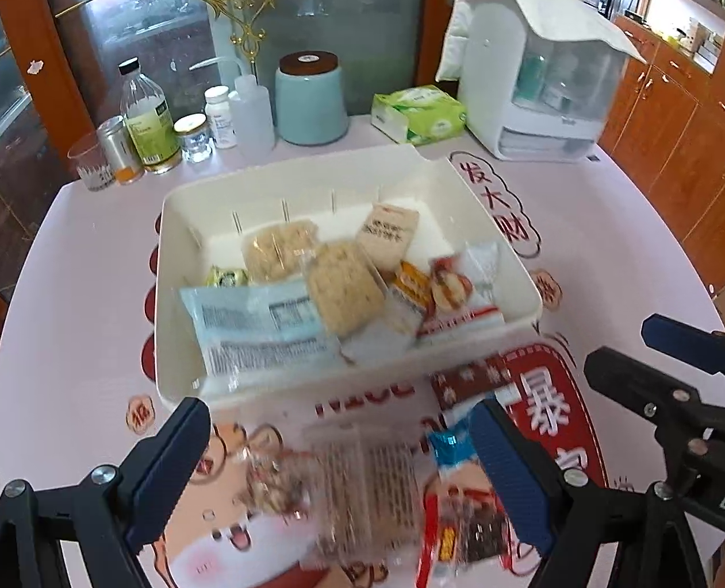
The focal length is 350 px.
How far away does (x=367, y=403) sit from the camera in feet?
1.016

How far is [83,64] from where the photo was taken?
344 millimetres

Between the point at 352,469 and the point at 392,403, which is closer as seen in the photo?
the point at 352,469

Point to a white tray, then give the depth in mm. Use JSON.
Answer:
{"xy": [281, 188], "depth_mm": 380}

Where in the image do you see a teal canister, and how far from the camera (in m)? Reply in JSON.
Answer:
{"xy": [308, 99], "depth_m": 0.449}

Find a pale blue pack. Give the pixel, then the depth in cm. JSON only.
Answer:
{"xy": [257, 328], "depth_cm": 29.7}

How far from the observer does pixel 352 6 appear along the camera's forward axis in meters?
0.436

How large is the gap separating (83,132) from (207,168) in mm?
264

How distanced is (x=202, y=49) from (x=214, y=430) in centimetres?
55.1

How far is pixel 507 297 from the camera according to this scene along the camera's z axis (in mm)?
310

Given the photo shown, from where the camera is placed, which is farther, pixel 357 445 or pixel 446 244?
pixel 446 244

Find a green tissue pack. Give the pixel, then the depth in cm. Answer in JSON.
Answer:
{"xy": [418, 114], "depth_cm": 48.4}

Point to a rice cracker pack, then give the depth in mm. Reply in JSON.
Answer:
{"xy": [344, 289], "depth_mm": 315}

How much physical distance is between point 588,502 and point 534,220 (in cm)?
46.7

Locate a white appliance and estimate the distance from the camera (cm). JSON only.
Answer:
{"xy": [540, 84], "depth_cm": 42.0}

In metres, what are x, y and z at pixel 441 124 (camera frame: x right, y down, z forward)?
(0.130, -0.270, 0.511)

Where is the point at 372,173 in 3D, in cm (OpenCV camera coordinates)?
(1.3, -14.2, 40.2)

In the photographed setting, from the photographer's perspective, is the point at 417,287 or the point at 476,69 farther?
the point at 476,69

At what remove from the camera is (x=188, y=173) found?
1.591ft

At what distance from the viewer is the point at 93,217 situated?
1.416 feet

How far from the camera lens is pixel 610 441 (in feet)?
0.948

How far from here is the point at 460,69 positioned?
0.501 meters

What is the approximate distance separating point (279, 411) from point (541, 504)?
26.0cm
